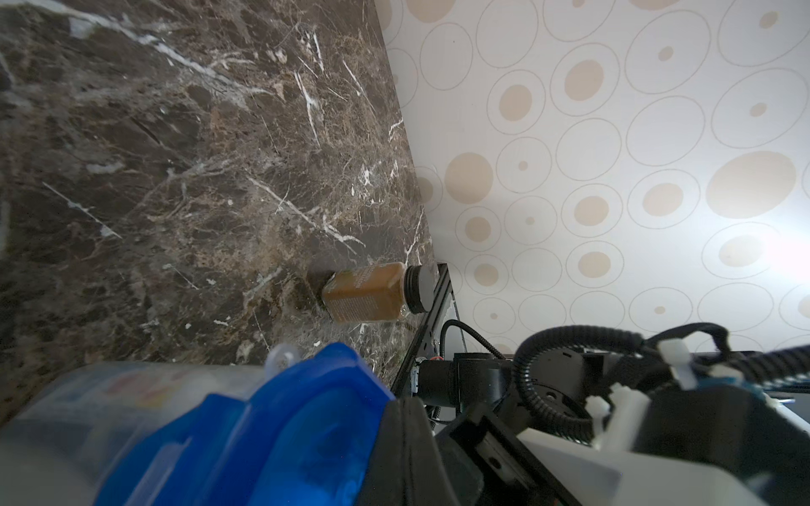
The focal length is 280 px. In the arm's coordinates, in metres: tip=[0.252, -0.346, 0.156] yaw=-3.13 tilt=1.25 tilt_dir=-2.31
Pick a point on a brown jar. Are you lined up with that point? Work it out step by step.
Brown jar: at (389, 290)
Going straight down, the gripper lands at: (365, 409)
Error right in the picture ≈ 0.131 m
Error up in the picture ≈ 0.065 m
Picture right, in the arm's axes = (cos(yaw), sin(yaw)) = (cos(-3.13), sin(-3.13)) = (-1.000, -0.012)
Picture up, in the arm's axes = (-sin(yaw), cos(yaw)) = (0.012, -1.000)
Move = error right * picture right + error up * picture up = 0.131 * (-1.000, -0.012) + 0.065 * (0.012, -1.000) = (-0.130, -0.067) m
Target = tip + move = (0.252, -0.346) + (-0.130, -0.067) = (0.122, -0.413) m
Length of the move = sqrt((-0.130)^2 + (-0.067)^2) = 0.146 m
Lined up (within 0.02 m)? 0.146 >= 0.02, so no
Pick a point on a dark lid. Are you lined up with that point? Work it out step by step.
Dark lid: at (420, 281)
Going straight down, the gripper lands at: (365, 409)
Error right in the picture ≈ 0.140 m
Error up in the picture ≈ 0.072 m
Picture right, in the arm's axes = (cos(yaw), sin(yaw)) = (cos(-3.13), sin(-3.13)) = (-1.000, -0.012)
Picture up, in the arm's axes = (-sin(yaw), cos(yaw)) = (0.012, -1.000)
Move = error right * picture right + error up * picture up = 0.140 * (-1.000, -0.012) + 0.072 * (0.012, -1.000) = (-0.139, -0.074) m
Target = tip + move = (0.252, -0.346) + (-0.139, -0.074) = (0.113, -0.420) m
Length of the move = sqrt((-0.139)^2 + (-0.074)^2) = 0.157 m
Lined up (within 0.02 m)? 0.157 >= 0.02, so no
